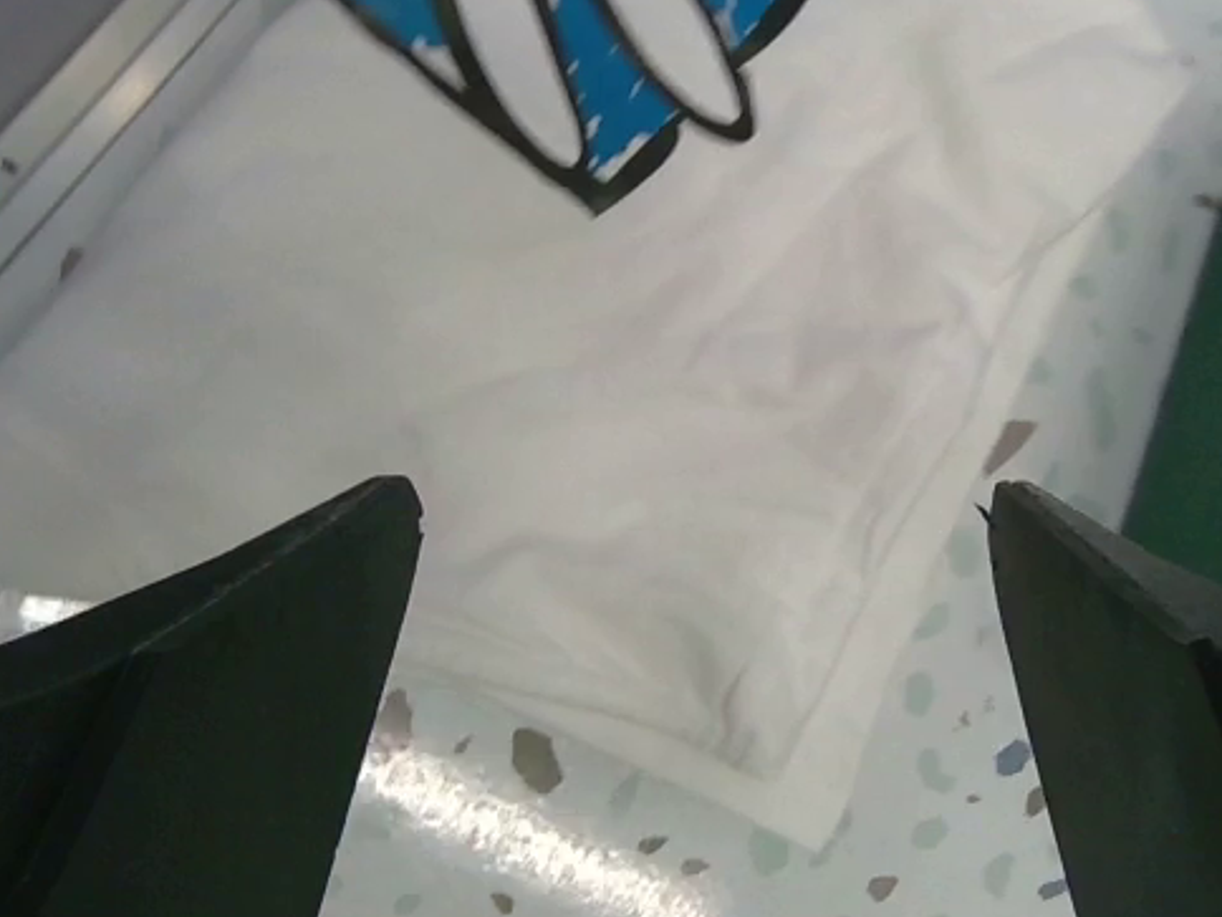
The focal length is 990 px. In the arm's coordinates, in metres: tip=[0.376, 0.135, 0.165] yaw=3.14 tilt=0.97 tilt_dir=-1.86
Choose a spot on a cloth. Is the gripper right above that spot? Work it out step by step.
Cloth: at (624, 221)
Going straight down, the gripper lands at: (534, 456)
Error right in the picture ≈ 0.025 m
Error up in the picture ≈ 0.067 m
Picture right, in the arm's axes = (cos(yaw), sin(yaw)) = (cos(3.14), sin(3.14)) = (-1.000, 0.002)
Picture up, in the arm's axes = (-sin(yaw), cos(yaw)) = (-0.002, -1.000)
Move = error right × picture right + error up × picture up = 0.025 × (-1.000, 0.002) + 0.067 × (-0.002, -1.000) = (-0.025, -0.067) m
Goal = tip + move = (0.376, 0.135) + (-0.025, -0.067) = (0.351, 0.068) m
Distance to move = √((-0.025)² + (-0.067)²) = 0.072 m
Lined up (within 0.02 m)? 0.072 ≥ 0.02, so no
